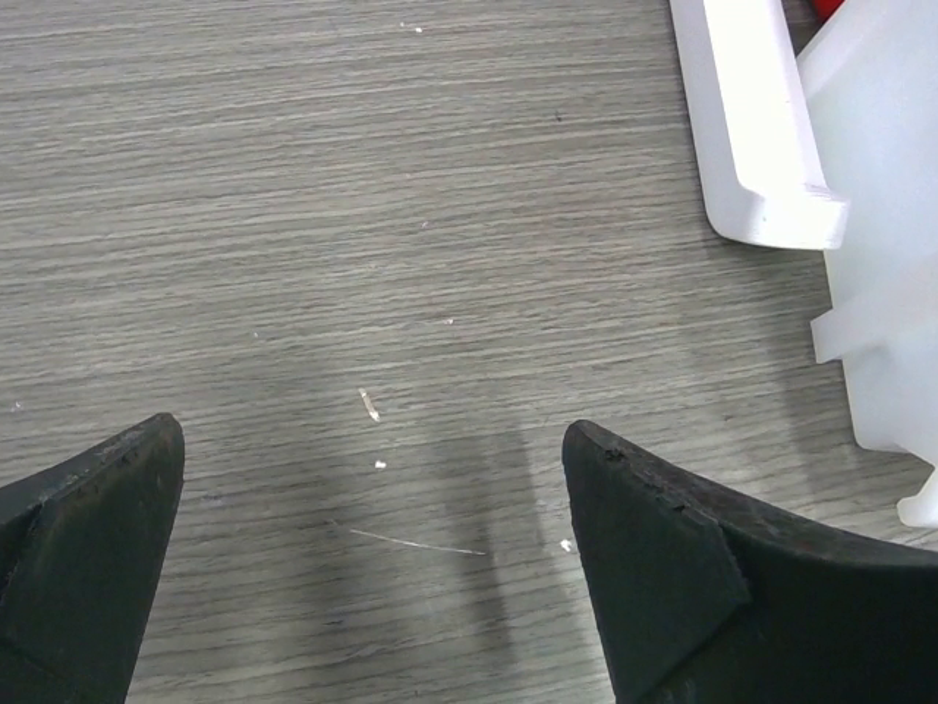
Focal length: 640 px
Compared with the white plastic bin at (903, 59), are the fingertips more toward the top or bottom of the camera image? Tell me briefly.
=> The fingertips are nearer the bottom of the camera image than the white plastic bin at (903, 59).
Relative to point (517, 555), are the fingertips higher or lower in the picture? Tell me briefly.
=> In the picture, the fingertips appear higher than point (517, 555).
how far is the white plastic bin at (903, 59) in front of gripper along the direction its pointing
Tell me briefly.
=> Roughly 0.088 meters ahead of the tips.
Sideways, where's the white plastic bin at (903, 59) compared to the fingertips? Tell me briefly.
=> 0.143 meters right, approximately.
